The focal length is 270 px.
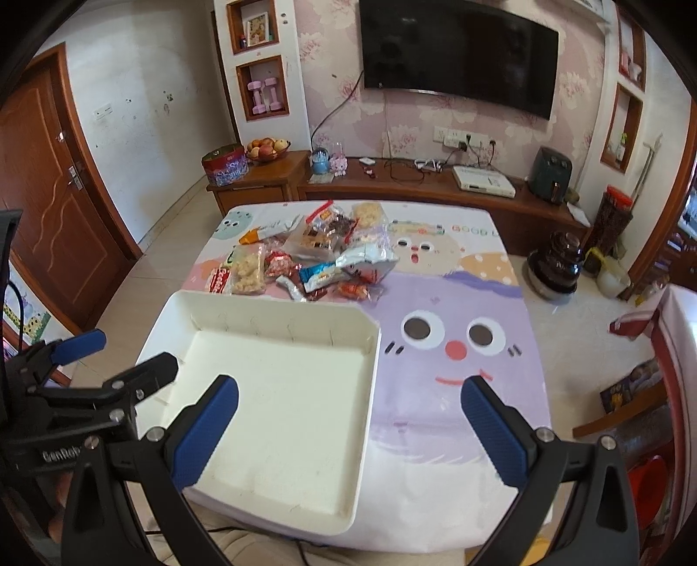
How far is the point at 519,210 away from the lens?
114.2cm

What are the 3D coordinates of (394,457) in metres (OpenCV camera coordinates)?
(0.052, 0.188, 0.274)

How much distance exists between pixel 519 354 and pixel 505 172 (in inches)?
60.35

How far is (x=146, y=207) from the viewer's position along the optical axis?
1739 millimetres

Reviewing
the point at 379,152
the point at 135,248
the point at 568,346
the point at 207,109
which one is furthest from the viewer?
the point at 207,109

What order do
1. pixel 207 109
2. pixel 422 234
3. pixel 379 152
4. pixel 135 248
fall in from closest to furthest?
1. pixel 422 234
2. pixel 379 152
3. pixel 135 248
4. pixel 207 109

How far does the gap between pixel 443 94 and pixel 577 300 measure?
140.3 centimetres

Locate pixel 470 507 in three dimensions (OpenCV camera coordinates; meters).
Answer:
(0.143, 0.246, 0.220)

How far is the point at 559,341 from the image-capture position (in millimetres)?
1033

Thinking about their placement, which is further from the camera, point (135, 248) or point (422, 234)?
point (135, 248)

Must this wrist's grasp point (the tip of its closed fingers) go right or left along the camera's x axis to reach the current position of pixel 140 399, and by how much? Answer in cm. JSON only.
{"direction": "left", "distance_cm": 10.2}

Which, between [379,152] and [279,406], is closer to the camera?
[279,406]

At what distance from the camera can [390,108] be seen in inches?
48.32

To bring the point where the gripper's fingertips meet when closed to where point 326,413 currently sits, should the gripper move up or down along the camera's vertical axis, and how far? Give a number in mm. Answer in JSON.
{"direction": "down", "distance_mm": 107}

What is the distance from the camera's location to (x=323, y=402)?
1.065ft

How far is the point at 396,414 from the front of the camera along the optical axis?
0.309 meters

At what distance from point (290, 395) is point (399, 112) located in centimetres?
153.9

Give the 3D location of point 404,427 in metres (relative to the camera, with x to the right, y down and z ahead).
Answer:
(0.066, 0.157, 0.297)

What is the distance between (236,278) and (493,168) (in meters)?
1.631

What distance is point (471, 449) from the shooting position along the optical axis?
26.7cm

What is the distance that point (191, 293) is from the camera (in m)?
0.347

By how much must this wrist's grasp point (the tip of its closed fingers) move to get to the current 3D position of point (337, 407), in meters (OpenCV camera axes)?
(-0.016, 0.100, 0.190)

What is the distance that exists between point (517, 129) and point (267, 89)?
4.920ft

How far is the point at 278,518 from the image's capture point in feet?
0.591

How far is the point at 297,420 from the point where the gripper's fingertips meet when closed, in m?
0.226

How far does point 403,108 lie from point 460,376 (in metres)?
1.483

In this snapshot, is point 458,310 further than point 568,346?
No
